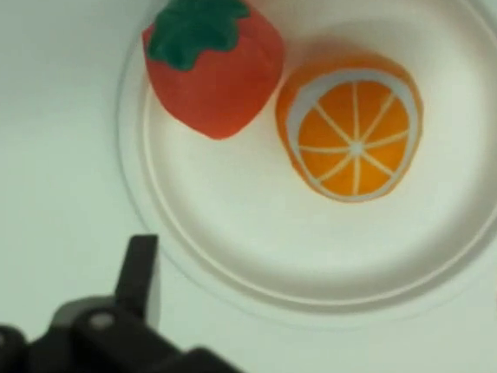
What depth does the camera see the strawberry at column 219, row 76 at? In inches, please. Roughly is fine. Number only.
9
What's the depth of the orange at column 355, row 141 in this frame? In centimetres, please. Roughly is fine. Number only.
23
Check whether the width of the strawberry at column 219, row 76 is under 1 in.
No.
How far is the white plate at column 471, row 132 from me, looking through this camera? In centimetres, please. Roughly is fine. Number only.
26
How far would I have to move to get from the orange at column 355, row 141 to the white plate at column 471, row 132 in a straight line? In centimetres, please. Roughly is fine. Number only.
7
